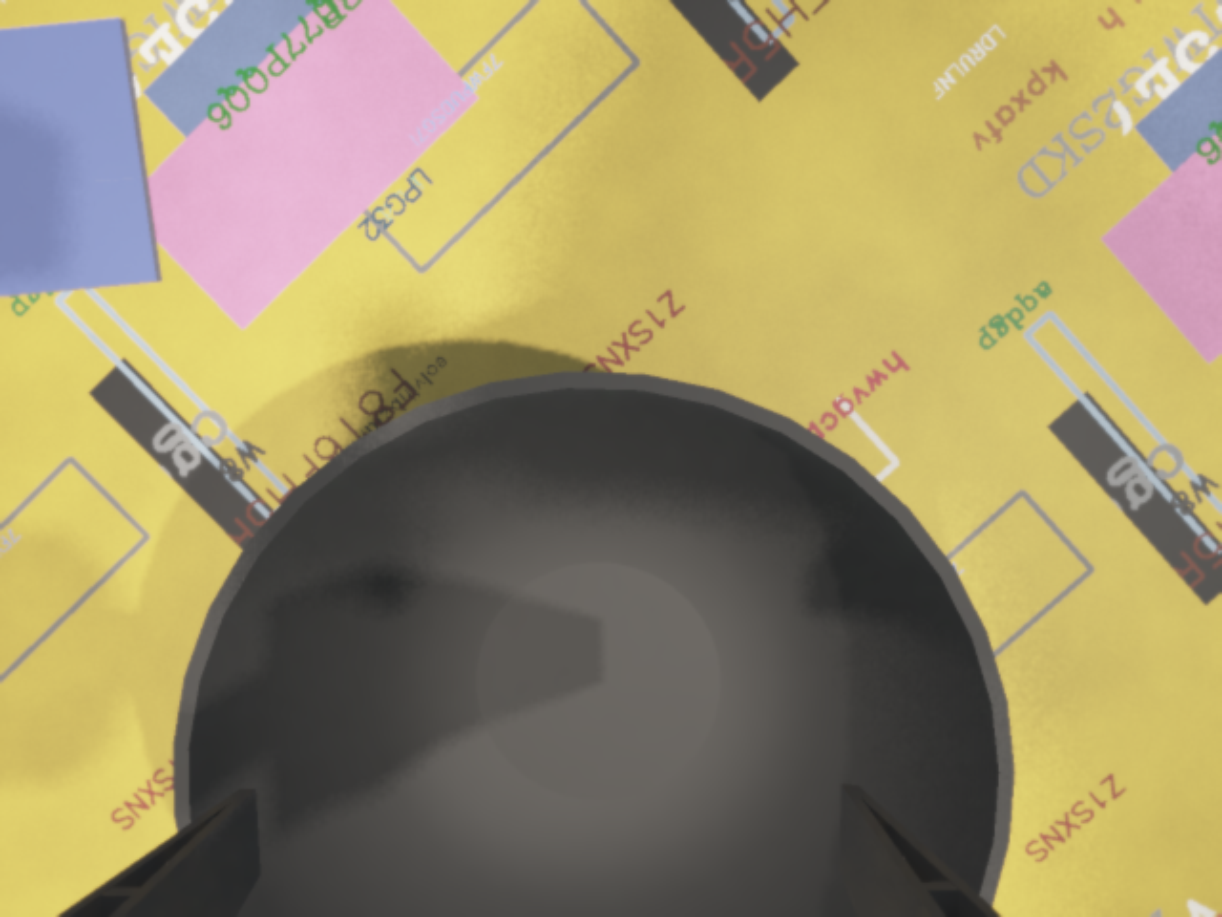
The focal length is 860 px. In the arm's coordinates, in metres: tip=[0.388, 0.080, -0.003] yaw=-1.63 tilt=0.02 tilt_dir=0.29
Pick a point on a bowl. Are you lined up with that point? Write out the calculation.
Bowl: at (590, 667)
Where the gripper would land: (574, 653)
Offset right in the image: about 0.004 m
Offset up in the image: about -0.004 m
Image right, in the arm's axes = (cos(yaw), sin(yaw)) = (cos(-1.63), sin(-1.63)) = (-0.059, -0.998)
Image up, in the arm's axes = (-sin(yaw), cos(yaw)) = (0.998, -0.059)
Move = offset right * image right + offset up * image up = 0.004 * (-0.059, -0.998) + (-0.004) * (0.998, -0.059) = (-0.004, -0.004) m
Goal = tip + move = (0.388, 0.080) + (-0.004, -0.004) = (0.384, 0.076) m
Distance to move = sqrt((-0.004)^2 + (-0.004)^2) = 0.006 m
Lined up (within 0.02 m)? 0.006 < 0.02, so yes
